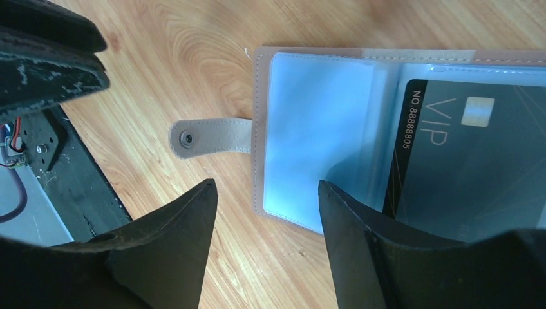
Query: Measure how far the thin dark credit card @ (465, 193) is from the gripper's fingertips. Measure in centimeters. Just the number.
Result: 9
